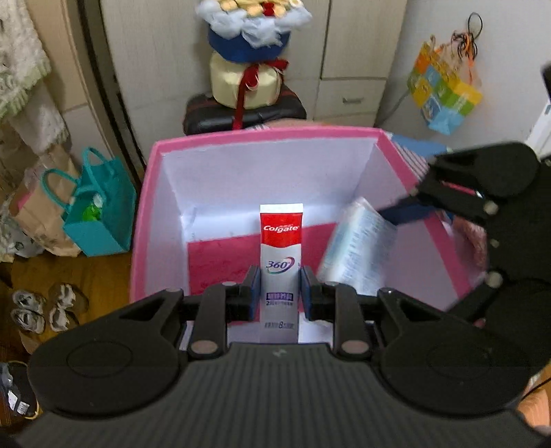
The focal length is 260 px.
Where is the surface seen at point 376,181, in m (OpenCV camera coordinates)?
(0.097, -0.031, 0.241)

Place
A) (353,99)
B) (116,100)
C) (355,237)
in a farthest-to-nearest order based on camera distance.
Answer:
(353,99)
(116,100)
(355,237)

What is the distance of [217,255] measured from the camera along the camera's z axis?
25.1cm

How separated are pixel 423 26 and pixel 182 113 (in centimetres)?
97.3

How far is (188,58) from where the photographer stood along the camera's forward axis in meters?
0.657

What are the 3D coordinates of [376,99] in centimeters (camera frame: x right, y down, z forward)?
(45.1, -52.1, 104.9)

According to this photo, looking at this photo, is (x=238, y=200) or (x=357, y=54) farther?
(x=357, y=54)

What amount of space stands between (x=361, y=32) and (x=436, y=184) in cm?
91.6

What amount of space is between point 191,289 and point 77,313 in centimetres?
98.4

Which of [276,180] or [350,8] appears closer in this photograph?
[276,180]

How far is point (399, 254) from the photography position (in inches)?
8.53

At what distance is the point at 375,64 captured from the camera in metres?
0.885

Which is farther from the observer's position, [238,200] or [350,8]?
[350,8]

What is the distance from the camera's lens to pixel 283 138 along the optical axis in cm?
21.3

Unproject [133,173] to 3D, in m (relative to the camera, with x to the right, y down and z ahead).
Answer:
(-0.440, -0.120, 0.687)

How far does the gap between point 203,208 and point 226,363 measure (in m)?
0.228

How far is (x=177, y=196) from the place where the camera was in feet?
0.799

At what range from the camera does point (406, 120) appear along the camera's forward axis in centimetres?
96.5

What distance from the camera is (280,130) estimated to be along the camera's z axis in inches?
8.17

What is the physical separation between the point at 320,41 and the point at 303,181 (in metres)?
0.761

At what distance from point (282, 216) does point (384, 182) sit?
11.0cm

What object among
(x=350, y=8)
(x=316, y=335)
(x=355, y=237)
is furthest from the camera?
(x=350, y=8)

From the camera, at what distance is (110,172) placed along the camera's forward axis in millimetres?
726
